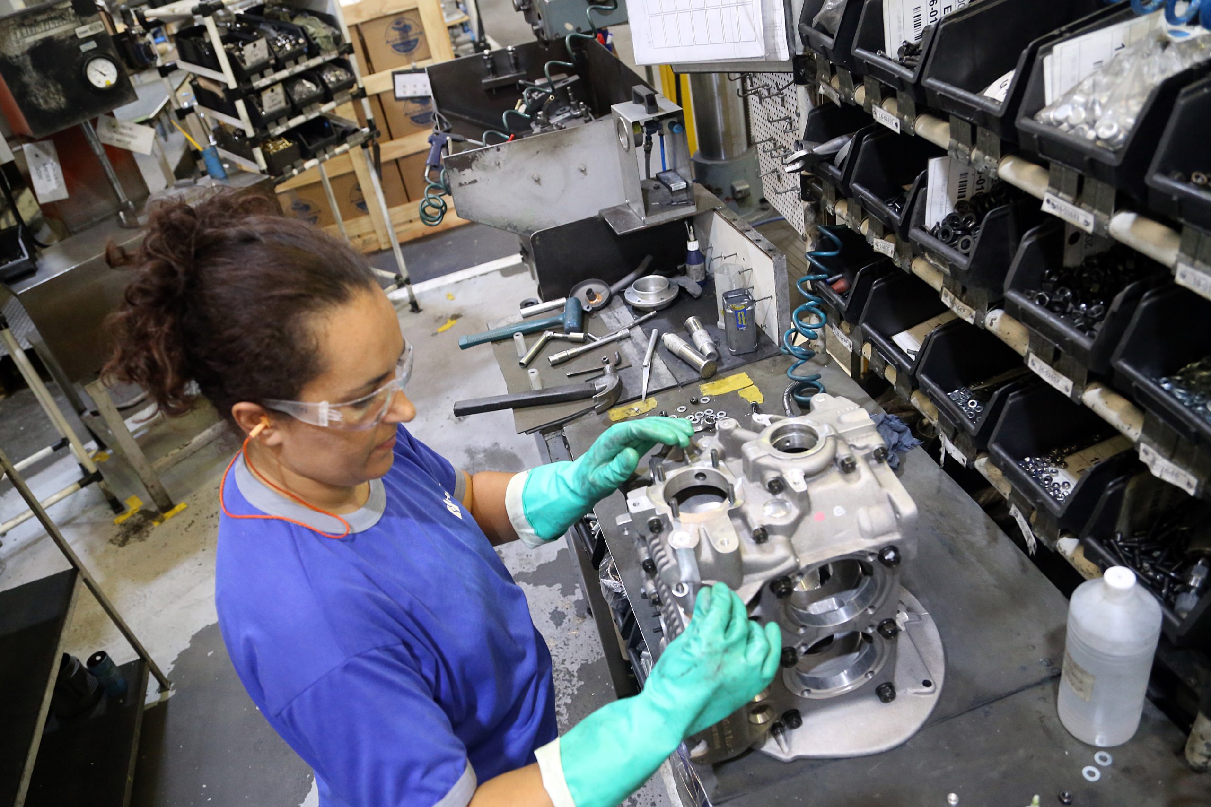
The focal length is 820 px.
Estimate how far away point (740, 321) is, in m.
1.956
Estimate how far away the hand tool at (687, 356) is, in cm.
199.8
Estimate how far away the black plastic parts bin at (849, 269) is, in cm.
195.3
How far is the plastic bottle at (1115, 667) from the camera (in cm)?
103.2
